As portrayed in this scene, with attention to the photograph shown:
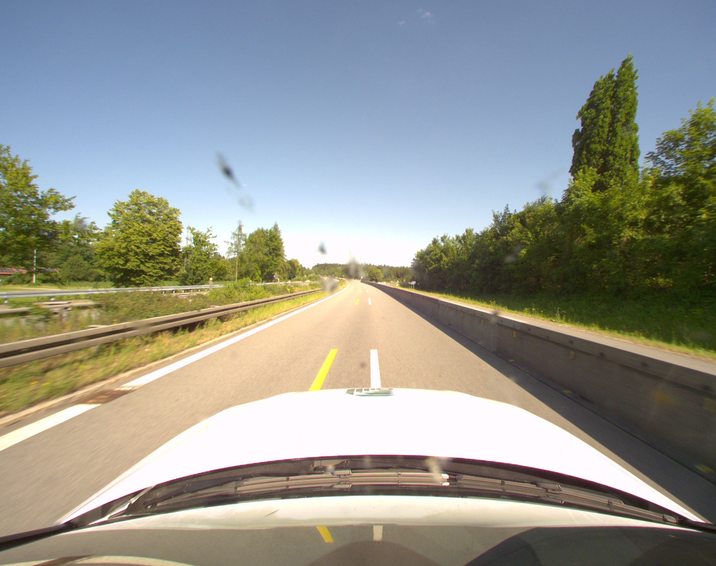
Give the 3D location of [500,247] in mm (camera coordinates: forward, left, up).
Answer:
(25104, -12550, 3061)

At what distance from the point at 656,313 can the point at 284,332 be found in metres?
14.0

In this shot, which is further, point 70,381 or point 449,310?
point 449,310

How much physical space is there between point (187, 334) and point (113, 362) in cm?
266

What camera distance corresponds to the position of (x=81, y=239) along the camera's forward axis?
19.0 meters

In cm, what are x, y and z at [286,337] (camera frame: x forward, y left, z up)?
(791, 193, -145)

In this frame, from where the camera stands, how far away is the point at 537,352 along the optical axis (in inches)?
176

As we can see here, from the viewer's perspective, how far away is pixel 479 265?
91.3 ft

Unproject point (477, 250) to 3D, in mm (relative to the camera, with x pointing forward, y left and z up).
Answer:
(32364, -13481, 3595)

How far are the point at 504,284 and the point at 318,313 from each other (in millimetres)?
17600

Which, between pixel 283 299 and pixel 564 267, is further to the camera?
pixel 564 267

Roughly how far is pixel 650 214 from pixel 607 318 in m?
4.72

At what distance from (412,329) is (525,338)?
14.2 feet

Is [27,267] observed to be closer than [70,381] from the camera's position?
No

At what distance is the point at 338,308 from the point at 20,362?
12.2 m

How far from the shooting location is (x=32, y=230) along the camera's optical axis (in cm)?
1759

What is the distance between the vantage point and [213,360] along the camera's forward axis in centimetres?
580

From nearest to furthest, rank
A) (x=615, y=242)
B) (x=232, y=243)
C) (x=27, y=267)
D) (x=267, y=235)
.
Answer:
(x=615, y=242), (x=27, y=267), (x=232, y=243), (x=267, y=235)

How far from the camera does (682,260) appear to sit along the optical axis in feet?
40.1

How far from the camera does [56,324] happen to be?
538 cm

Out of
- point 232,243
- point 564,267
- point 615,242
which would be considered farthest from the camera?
point 232,243

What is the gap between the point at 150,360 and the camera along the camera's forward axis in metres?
5.53

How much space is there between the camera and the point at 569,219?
679 inches
